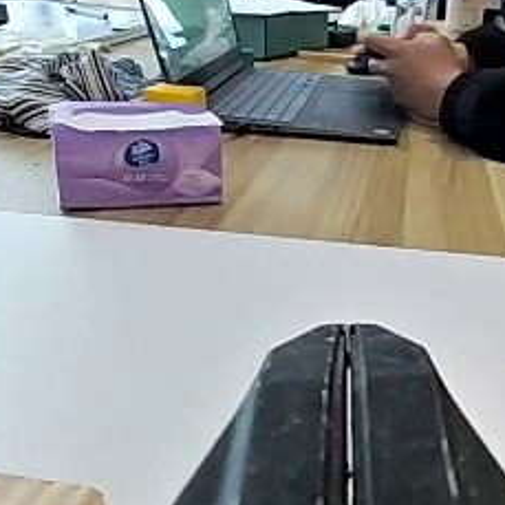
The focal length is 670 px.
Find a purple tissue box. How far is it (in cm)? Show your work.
Location: (120, 153)
Endpoints: (56, 156), (221, 156)
Span in pixels = 221 - 56 = 165 px
Physical span ~ 12.1 cm
Distance from the camera = focal length * physical span / span in pixels = 670 * 12.1 / 165 = 49.1 cm
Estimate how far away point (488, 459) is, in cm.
6.7
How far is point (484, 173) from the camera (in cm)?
67.5
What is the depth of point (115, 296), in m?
0.37
